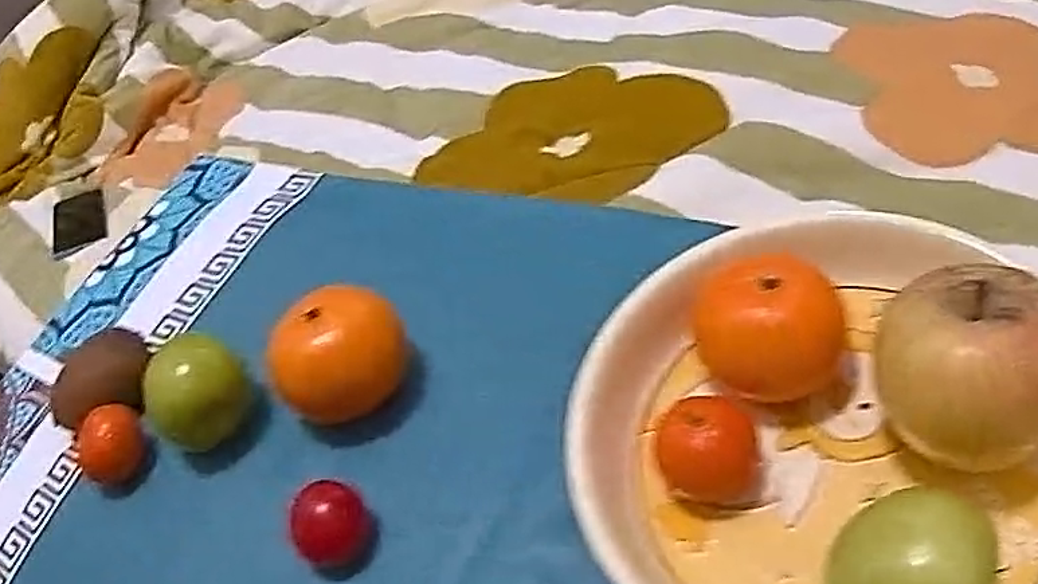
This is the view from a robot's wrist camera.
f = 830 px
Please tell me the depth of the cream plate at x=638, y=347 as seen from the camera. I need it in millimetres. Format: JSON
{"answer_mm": 310}
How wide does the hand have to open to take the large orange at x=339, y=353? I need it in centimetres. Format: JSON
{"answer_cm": 5.9}
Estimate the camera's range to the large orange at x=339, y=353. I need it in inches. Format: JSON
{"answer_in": 12.5}
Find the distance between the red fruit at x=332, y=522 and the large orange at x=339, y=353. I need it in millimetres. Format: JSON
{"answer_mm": 69}
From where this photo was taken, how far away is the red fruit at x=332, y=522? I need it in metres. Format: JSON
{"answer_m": 0.292}
